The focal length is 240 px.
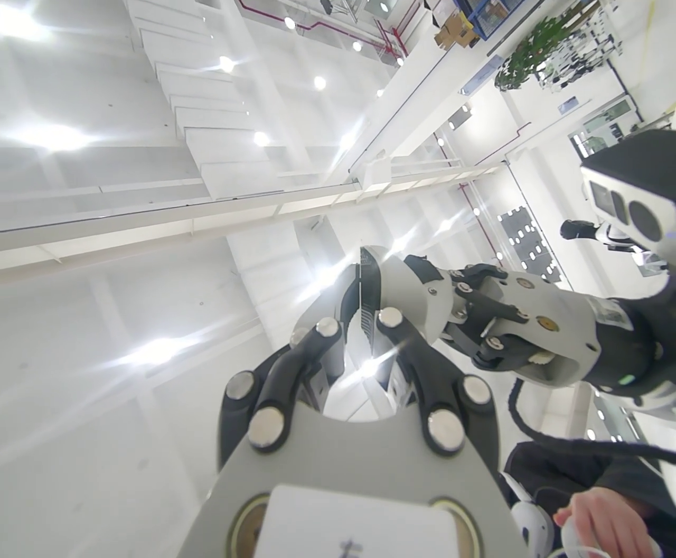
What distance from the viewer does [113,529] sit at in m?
3.400

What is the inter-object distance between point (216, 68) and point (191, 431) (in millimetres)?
7372

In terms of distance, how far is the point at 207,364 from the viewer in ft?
15.724

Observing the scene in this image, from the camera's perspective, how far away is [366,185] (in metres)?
6.192

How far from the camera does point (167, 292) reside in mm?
4576

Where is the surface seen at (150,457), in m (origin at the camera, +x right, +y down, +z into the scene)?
(-3.495, 3.298, 3.950)

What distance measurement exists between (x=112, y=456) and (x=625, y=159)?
20.458 ft

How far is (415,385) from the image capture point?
2.82 inches

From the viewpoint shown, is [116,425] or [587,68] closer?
[116,425]

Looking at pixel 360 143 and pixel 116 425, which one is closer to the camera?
pixel 116 425

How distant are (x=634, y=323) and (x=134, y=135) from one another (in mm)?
6815

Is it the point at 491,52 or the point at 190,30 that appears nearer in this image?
the point at 491,52

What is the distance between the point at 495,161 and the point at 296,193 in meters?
6.255

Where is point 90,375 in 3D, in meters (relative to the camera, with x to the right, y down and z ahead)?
(-4.352, 1.868, 3.819)

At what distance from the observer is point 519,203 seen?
22.400ft

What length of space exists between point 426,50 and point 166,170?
5.549 metres

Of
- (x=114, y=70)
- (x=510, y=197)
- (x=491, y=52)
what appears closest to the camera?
(x=491, y=52)

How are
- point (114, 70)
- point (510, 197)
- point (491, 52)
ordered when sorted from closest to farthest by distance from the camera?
1. point (491, 52)
2. point (114, 70)
3. point (510, 197)

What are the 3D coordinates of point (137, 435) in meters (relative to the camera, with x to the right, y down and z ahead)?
(-3.709, 2.928, 3.944)

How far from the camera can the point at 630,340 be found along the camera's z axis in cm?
13.6

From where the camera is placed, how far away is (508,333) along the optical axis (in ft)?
0.443

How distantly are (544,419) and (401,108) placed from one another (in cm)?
795.0

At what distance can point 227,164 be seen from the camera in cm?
499.3
